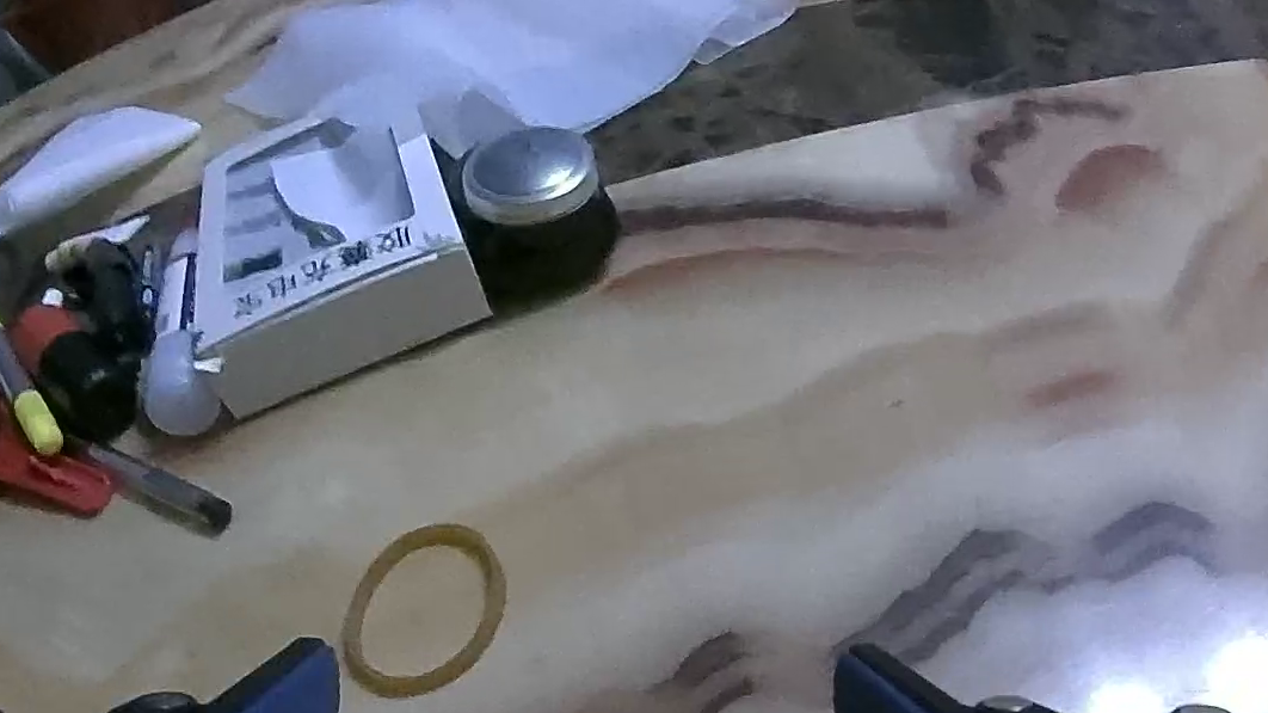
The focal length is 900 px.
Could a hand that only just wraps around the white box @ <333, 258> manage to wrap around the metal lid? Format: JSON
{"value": "yes"}
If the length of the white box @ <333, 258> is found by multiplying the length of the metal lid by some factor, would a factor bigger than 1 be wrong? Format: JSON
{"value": "no"}
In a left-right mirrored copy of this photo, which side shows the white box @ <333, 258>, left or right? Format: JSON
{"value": "right"}
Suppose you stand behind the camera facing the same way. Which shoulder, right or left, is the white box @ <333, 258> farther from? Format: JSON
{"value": "right"}
